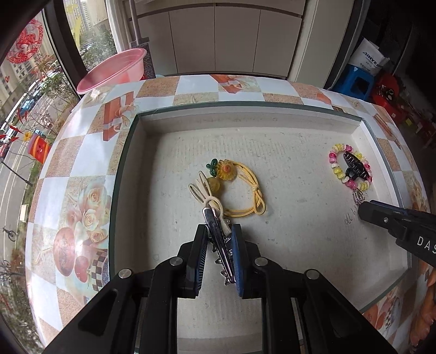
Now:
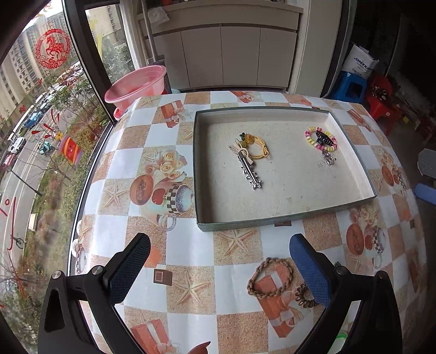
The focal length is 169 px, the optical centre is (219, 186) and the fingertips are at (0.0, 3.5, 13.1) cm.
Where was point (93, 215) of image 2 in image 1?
[29, 271]
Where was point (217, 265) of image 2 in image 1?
out of view
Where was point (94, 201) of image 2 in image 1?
[29, 252]
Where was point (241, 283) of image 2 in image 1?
out of view
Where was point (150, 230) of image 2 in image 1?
[79, 312]
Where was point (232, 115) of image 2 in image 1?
[203, 117]
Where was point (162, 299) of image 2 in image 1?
out of view
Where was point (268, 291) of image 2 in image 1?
out of view
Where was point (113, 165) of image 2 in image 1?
[40, 203]
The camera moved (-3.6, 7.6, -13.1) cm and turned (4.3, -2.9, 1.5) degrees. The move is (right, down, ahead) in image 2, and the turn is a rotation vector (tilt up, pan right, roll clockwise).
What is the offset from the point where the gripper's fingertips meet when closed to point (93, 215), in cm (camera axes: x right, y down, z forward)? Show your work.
Match in image 1: (29, 271)
Lens distortion: too large to triangulate
Depth by eye ≈ 21.8 cm
Right of the camera ≈ -20.7 cm
Down from the camera ≈ 4.8 cm
From the fingertips = (right, down, depth) - fingertips = (-20.7, 4.8, 21.8) - (0.0, 3.5, 13.1) = (-20.7, 1.3, 8.7) cm
Between the fingers? no
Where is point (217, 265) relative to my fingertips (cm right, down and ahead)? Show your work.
Match in image 1: out of view, so can't triangulate
Depth by eye ≈ 19.4 cm
Right of the camera ≈ -0.2 cm
Down from the camera ≈ 9.9 cm
From the fingertips = (right, down, depth) - fingertips = (-0.2, 9.9, 19.4) - (0.0, 3.5, 13.1) = (-0.2, 6.4, 6.3) cm
Between the fingers? no
